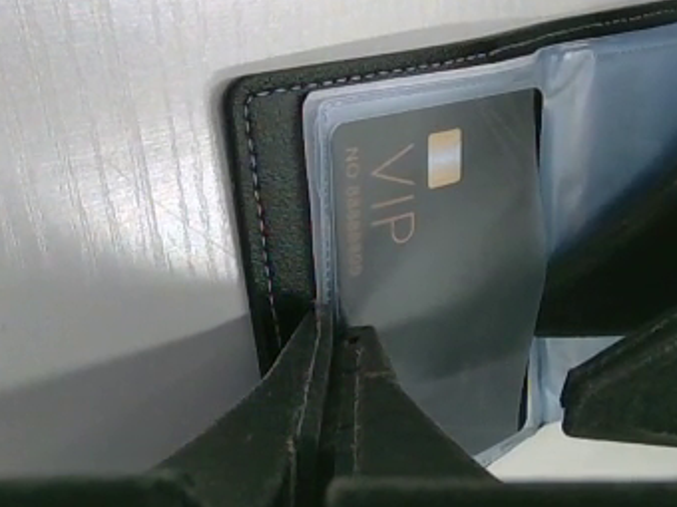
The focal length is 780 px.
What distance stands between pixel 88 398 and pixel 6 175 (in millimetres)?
38

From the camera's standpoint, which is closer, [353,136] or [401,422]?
[401,422]

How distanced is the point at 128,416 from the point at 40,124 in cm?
5.0

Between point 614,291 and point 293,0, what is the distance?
0.326ft

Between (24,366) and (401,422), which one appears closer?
(401,422)

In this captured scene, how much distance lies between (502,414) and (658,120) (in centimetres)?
8.0

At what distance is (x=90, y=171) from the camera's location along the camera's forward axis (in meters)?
0.121

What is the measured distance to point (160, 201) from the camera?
128 mm

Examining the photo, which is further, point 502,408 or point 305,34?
point 502,408

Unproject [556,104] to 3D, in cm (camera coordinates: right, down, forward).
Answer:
(4.7, -3.2, 16.3)

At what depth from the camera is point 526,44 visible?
6.37 inches

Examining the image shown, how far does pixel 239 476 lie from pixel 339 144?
72 millimetres

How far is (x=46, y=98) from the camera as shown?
0.115m

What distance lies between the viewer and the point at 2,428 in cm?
12.1

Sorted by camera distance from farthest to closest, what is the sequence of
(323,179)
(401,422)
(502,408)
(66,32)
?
(502,408) > (323,179) > (66,32) > (401,422)

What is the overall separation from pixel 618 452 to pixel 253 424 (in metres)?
0.173

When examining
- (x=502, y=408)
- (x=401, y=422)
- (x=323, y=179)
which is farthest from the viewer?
(x=502, y=408)

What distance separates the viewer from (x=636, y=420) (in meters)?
0.147

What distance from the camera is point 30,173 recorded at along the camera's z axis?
11.6cm

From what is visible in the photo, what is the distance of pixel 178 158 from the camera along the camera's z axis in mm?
129

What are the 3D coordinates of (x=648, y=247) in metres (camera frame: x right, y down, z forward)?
(0.071, -0.001, 0.175)

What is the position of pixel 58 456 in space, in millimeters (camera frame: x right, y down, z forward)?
(-45, 33, 127)

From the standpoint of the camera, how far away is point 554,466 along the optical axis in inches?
8.37
